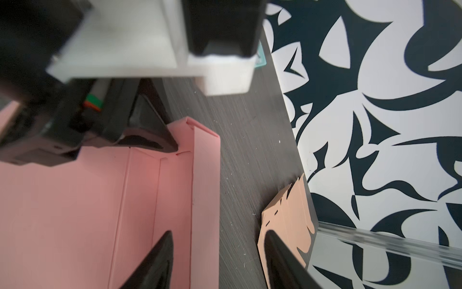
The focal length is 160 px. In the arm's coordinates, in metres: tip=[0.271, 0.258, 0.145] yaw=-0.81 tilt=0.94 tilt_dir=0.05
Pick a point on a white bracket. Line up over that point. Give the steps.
White bracket: pixel (154, 42)
Going straight down, the gripper lands at: (198, 230)
Offset right in the image ≈ -0.048 m
Offset up in the image ≈ 0.083 m
Image right, in the arm's axes = (cos(yaw), sin(yaw)) = (cos(-0.81), sin(-0.81)) = (0.689, -0.724)
Image up, in the arm's axes = (-sin(yaw), cos(yaw)) = (0.724, 0.689)
Move = offset right * image right + offset up * image up = -0.048 * (0.689, -0.724) + 0.083 * (0.724, 0.689) = (0.027, 0.092) m
Goal = tip + move = (0.271, 0.258) + (0.027, 0.092) = (0.298, 0.350) m
Distance to move = sqrt(0.027^2 + 0.092^2) = 0.096 m
Lined up already (within 0.02 m)? 0.096 >= 0.02, so no
